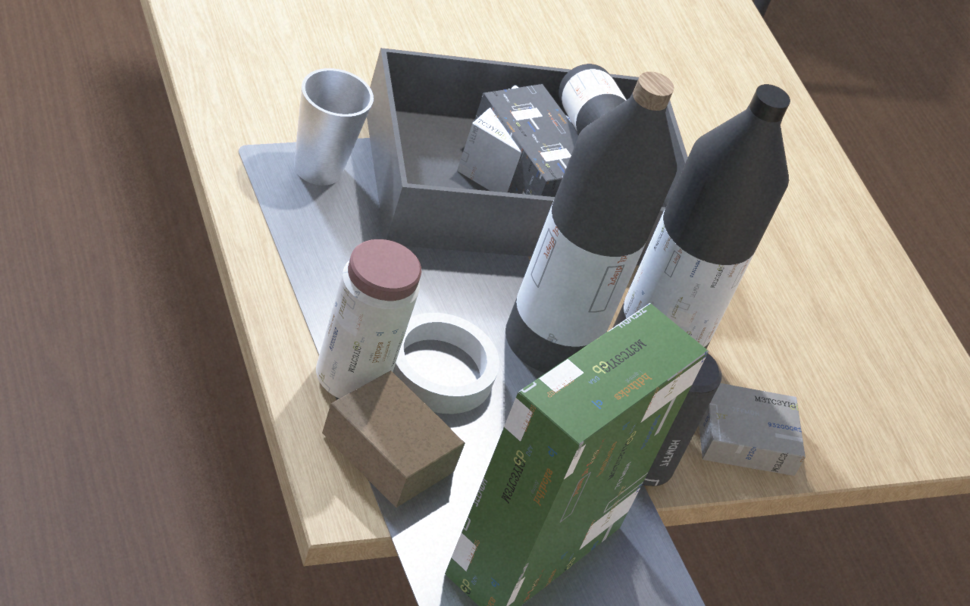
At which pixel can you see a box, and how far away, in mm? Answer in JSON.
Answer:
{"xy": [752, 430], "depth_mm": 1661}

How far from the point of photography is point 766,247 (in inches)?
74.34

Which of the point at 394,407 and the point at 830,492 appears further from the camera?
the point at 830,492

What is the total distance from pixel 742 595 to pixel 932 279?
2.923 feet

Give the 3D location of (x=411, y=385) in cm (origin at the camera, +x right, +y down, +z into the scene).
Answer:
(-6.4, 7.2, 160.5)

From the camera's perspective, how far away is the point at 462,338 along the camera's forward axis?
166.9cm

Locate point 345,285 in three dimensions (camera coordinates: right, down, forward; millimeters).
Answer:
(-115, -14, 1518)

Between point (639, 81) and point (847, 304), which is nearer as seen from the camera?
point (639, 81)

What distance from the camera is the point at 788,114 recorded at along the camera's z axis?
2.058m

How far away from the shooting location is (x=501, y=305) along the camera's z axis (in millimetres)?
1728

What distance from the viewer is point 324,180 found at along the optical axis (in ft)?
5.825

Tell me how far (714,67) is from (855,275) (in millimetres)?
326

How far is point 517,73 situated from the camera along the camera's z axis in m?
1.871

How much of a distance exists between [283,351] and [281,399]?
0.184ft

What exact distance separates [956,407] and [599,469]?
21.21 inches

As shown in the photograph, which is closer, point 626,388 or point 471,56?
point 626,388

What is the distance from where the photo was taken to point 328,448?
5.117 ft

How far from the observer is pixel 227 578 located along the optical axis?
251.6 cm
